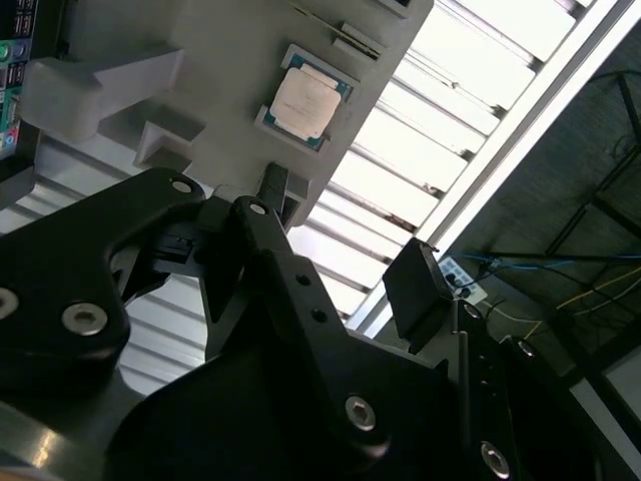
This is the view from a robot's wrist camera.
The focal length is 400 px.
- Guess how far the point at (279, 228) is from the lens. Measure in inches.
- 4.3 inches.
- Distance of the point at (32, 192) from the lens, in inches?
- 13.9 inches.
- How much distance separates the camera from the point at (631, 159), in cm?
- 103.8 centimetres.
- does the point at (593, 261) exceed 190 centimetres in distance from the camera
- No.
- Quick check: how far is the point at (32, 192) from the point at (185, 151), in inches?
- 6.1 inches.
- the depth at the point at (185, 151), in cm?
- 32.4 centimetres.
